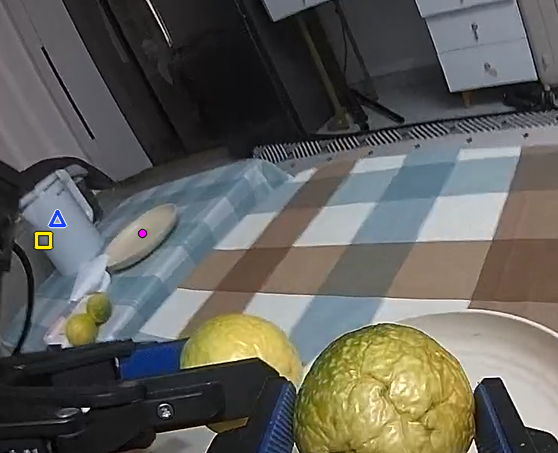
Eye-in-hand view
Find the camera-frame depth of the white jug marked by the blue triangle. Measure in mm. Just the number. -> 1061
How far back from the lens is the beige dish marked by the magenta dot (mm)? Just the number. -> 974
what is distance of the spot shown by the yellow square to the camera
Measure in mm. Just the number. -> 1069
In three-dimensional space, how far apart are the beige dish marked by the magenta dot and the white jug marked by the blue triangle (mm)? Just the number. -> 271
